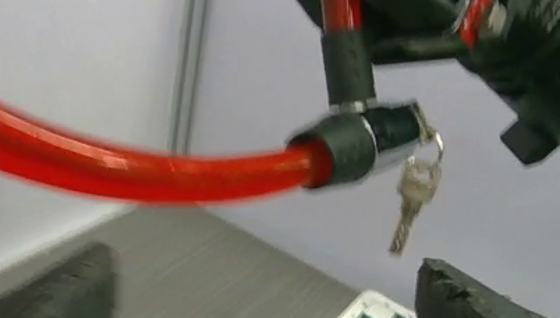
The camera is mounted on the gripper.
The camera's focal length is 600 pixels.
Operator: I want to know how far pixel (351, 201) is from the camera. I need it in m. Return JSON.
Robot: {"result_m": 0.902}
Operator: Distance of pixel (82, 70) from the lens? I need it in m. Return JSON.
Robot: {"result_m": 0.813}
Operator: whether pixel (394, 82) is farther from the viewer than pixel (481, 9)
Return JSON.
Robot: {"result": true}
Operator: Pixel (518, 271) closer than 1 meter to the lens? Return JSON.
Robot: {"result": true}
Operator: Pixel (98, 267): less than 0.06 meters from camera? Return JSON.
Robot: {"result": false}
Operator: What's the z-distance of pixel (243, 239) from the camera? I need it in m. Return JSON.
Robot: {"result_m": 0.951}
